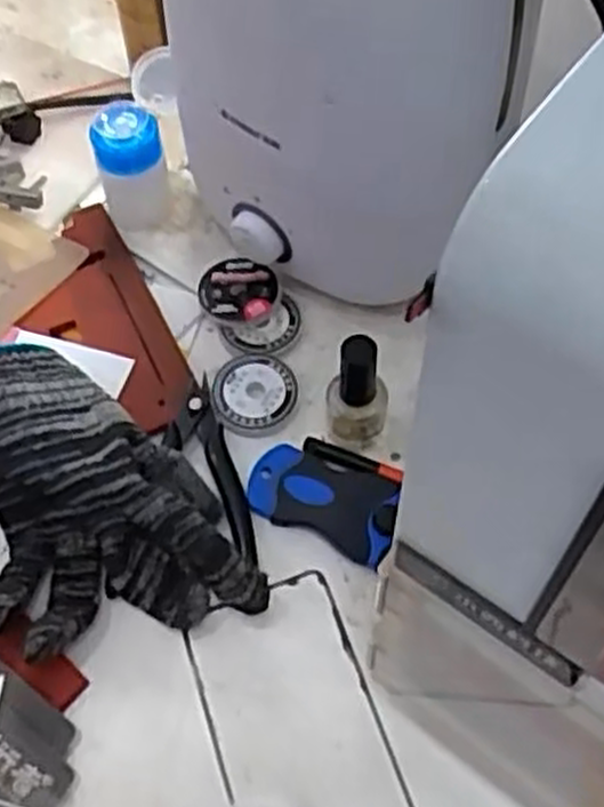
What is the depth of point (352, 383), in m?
0.456
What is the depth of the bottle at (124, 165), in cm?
56.7
